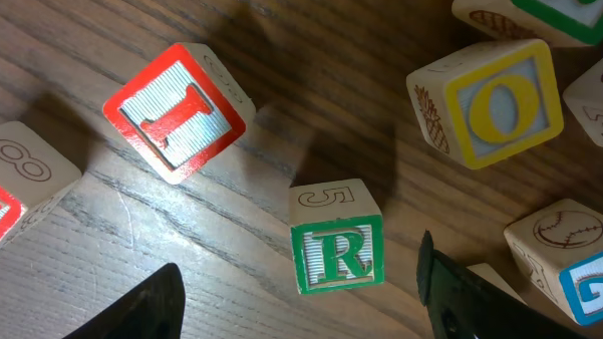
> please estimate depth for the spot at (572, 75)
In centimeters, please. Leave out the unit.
12
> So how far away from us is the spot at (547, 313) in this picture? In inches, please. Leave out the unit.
6
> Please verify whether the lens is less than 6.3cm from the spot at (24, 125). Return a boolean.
False
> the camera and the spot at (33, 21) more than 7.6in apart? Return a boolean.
False
